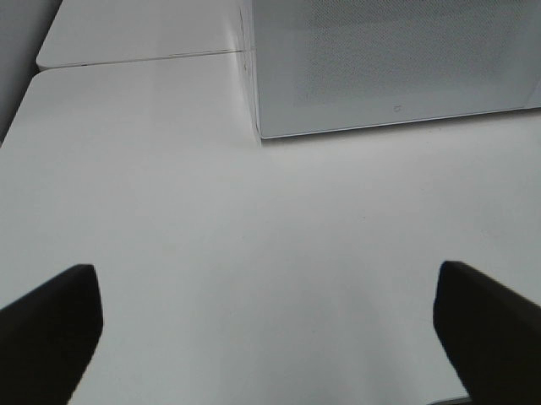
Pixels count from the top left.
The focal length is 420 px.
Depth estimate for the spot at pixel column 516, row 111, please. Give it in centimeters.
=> The estimated depth of the spot at pixel column 516, row 111 from the camera is 51.1 centimeters.
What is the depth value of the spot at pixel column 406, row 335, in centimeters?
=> Looking through the camera, the spot at pixel column 406, row 335 is about 34.9 centimeters away.
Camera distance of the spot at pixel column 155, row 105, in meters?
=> In this image, the depth of the spot at pixel column 155, row 105 is roughly 0.575 meters.
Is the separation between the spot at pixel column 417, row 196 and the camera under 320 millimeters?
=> no
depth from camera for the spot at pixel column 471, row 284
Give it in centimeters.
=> The depth of the spot at pixel column 471, row 284 is 10.3 centimeters.
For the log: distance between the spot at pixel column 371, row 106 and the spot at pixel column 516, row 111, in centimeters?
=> The estimated distance from the spot at pixel column 516, row 111 to the spot at pixel column 371, row 106 is 19.1 centimeters.
